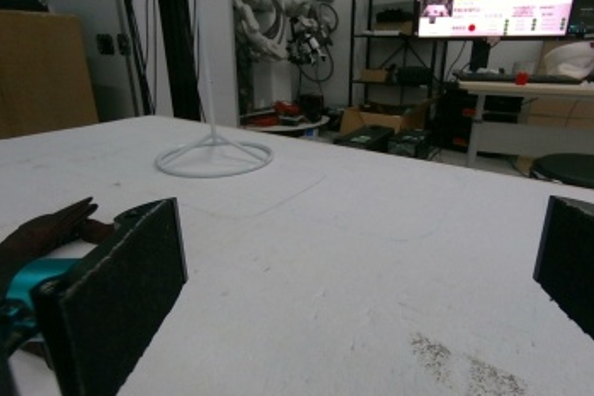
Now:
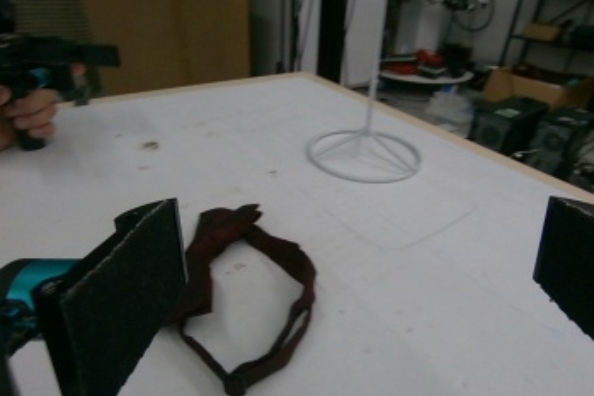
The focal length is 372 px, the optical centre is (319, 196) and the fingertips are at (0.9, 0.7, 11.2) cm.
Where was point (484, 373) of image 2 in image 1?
[341, 281]
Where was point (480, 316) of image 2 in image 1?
[335, 245]
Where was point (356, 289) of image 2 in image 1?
[211, 252]
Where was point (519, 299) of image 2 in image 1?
[368, 228]
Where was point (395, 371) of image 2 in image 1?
[255, 301]
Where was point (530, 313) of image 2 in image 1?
[377, 234]
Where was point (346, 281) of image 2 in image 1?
[199, 248]
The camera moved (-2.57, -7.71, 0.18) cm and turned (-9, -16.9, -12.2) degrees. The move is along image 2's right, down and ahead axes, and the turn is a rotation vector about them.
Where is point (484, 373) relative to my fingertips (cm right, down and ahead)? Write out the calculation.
Same point in image 1: (341, 281)
Lens distortion: small
Without the rotation = (341, 281) rotated by (9, 16.9, 12.2) degrees = (440, 239)
Shift in y = 239 - 373 = -134 px
Pixels from centre = 239 - 196 = 43 px
Depth = (focal length * move down - pixels from centre * move ahead) / shift = (372 * (-7.71) - 43 * 0.18) / (-134) = (-2868.12 - 7.74) / (-134) = -2875.86 / (-134) = 21.5 cm
Right of the camera ≈ 9.6 cm
Down from the camera ≈ 10.4 cm
Offset = (right, down, depth) - fingertips = (9.6, 10.4, 21.5) - (0.9, 0.7, 11.2) = (8.7, 9.7, 10.3) cm
Would closing now pinch that exact spot? no
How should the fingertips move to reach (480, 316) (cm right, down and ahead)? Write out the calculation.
Same point in image 1: (335, 245)
Lens distortion: small
Without the rotation = (335, 245) rotated by (9, 16.9, 12.2) degrees = (443, 202)
Shift in y = 202 - 316 = -114 px
Pixels from centre = 202 - 196 = 6 px
Depth = (focal length * move down - pixels from centre * move ahead) / shift = (372 * (-7.71) - 6 * 0.18) / (-114) = (-2868.12 - 1.08) / (-114) = -2869.2 / (-114) = 25.2 cm
Right of the camera ≈ 11.0 cm
Down from the camera ≈ 8.3 cm
Offset = (right, down, depth) - fingertips = (11.0, 8.3, 25.2) - (0.9, 0.7, 11.2) = (10.1, 7.6, 14.0) cm
Would closing now pinch that exact spot? no
